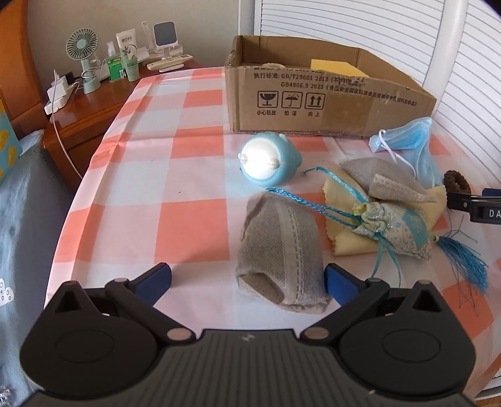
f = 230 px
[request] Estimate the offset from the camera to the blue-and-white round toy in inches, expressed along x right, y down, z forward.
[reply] (0.5, -1.4, 6.6)
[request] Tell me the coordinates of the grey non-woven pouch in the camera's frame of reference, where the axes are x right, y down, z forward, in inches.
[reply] (0.7, 1.1, 5.2)
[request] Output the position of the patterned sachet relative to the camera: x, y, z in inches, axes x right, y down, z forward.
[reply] (4.2, 0.5, 5.6)
